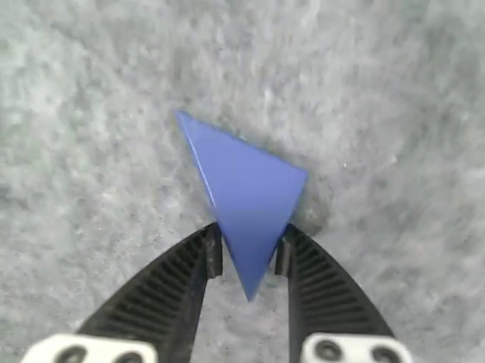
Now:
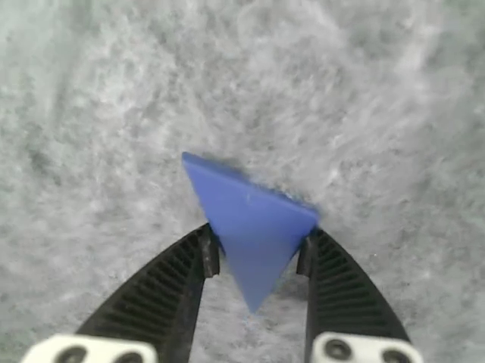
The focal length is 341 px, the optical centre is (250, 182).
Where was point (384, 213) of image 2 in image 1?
[332, 119]
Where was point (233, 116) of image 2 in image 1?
[156, 78]
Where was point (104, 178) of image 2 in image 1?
[66, 186]
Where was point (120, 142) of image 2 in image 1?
[66, 144]
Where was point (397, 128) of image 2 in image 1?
[303, 33]
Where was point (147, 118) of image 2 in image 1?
[81, 110]
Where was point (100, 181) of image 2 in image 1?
[63, 190]
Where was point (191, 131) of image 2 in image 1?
[125, 108]
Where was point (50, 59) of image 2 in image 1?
out of view
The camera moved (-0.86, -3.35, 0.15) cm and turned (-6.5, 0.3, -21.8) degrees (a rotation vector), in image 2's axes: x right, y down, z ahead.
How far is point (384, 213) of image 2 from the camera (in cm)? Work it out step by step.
In image 1: (332, 119)
Lens distortion: small
Without the rotation = (332, 119) rotated by (6.5, -0.3, 21.8) degrees = (357, 115)
Shift in y = 115 - 213 = -98 px
Pixels from centre = 115 - 182 = -67 px
Depth = (focal length × move down - pixels from centre × move ahead) / shift = (341 × (-3.35) - (-67) × 0.15) / (-98) = (-1142.35 - (-10.05)) / (-98) = -1132.3 / (-98) = 11.6 cm
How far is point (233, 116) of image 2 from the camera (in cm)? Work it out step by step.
In image 1: (156, 78)
Lens distortion: small
Without the rotation = (156, 78) rotated by (6.5, -0.3, 21.8) degrees = (205, 5)
Shift in y = 5 - 116 = -111 px
Pixels from centre = 5 - 182 = -177 px
Depth = (focal length × move down - pixels from centre × move ahead) / shift = (341 × (-3.35) - (-177) × 0.15) / (-111) = (-1142.35 - (-26.55)) / (-111) = -1115.8 / (-111) = 10.1 cm
